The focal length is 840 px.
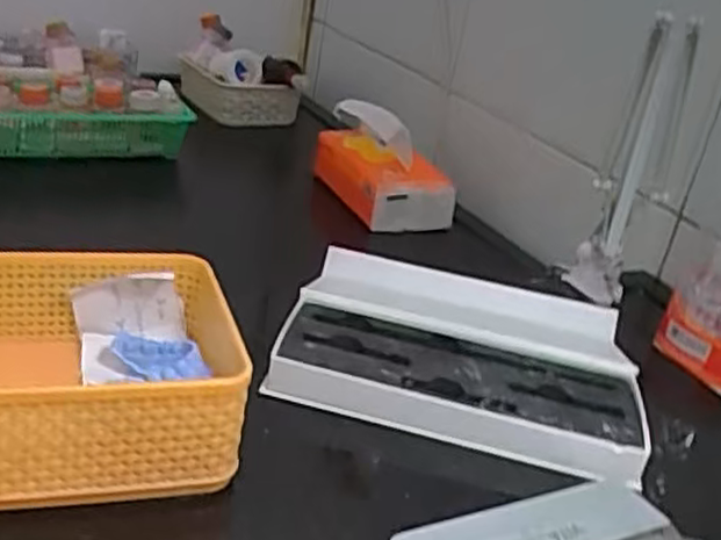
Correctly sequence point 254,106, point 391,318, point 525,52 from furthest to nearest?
point 254,106, point 525,52, point 391,318

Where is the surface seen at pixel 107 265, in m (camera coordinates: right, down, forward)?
(-0.138, -0.003, 0.453)

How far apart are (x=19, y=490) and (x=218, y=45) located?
969 mm

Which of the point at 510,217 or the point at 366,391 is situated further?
the point at 510,217

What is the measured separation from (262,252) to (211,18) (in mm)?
356

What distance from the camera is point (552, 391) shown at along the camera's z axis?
49.5 centimetres

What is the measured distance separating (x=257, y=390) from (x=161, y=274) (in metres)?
0.085

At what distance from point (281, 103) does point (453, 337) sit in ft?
2.227

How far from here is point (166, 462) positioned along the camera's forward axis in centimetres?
37.6

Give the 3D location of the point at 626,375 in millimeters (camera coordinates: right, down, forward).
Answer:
(161, 64, 517)

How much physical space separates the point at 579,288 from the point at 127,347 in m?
0.408

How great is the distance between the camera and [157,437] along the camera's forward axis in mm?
368

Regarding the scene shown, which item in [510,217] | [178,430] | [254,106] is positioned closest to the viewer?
[178,430]

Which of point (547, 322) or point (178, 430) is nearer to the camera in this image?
point (178, 430)

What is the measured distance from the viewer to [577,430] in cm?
45.6

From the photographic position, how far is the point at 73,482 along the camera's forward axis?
363 mm

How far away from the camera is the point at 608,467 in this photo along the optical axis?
1.487 ft

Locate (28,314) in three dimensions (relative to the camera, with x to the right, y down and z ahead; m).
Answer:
(-0.182, 0.024, 0.454)

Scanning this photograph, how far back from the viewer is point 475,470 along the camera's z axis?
46.9 cm

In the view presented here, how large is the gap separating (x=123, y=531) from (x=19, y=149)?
664 millimetres

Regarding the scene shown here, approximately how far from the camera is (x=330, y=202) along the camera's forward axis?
1042mm

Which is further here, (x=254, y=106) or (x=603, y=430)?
(x=254, y=106)

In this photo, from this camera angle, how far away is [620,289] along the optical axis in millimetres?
723
